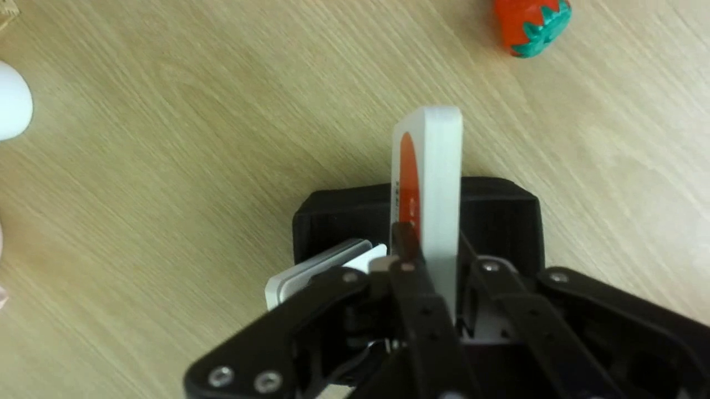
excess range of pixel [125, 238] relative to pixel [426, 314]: 26.7 cm
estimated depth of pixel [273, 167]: 34.1 cm
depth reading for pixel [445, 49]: 31.2 cm
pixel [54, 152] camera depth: 35.0 cm
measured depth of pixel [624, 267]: 34.2 cm
